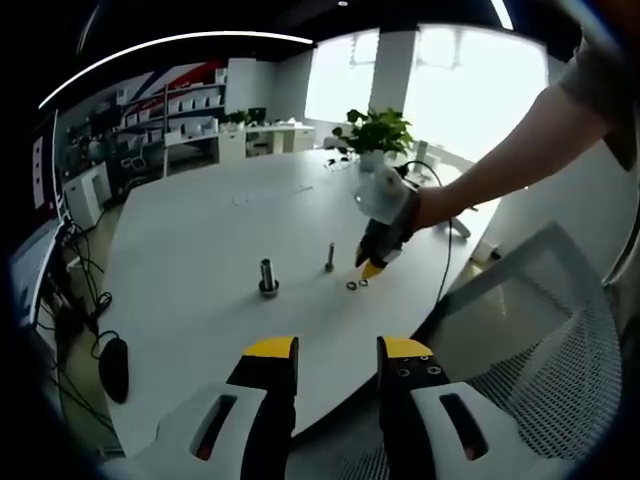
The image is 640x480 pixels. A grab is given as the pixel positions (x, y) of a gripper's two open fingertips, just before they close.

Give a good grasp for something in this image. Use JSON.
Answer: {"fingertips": [[256, 283], [280, 273]]}

